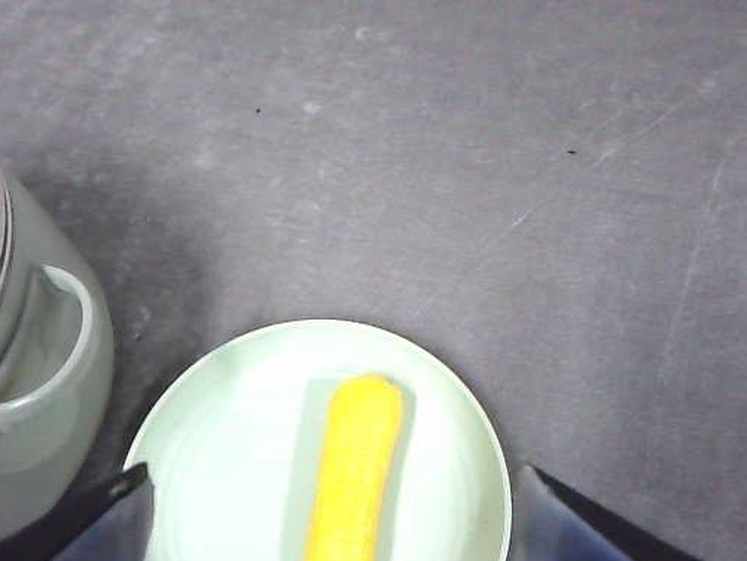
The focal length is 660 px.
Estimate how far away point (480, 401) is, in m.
0.378
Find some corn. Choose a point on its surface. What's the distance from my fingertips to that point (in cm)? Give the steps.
Where the fingertips would meet: at (334, 479), depth: about 13.4 cm
Corn: at (352, 508), depth: about 31.7 cm
Forward = object depth - fingertip depth = 31.7 - 13.4 = 18.3 cm
Right of the fingertips: about 0.8 cm
Down from the fingertips: about 4.9 cm
Total distance = sqrt(forward^2 + right^2 + down^2) = sqrt(18.3^2 + 0.8^2 + 4.9^2) = 19.0 cm
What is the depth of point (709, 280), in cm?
40.0
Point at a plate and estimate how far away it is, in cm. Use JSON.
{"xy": [222, 488], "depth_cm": 36.3}
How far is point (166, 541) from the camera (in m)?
0.349
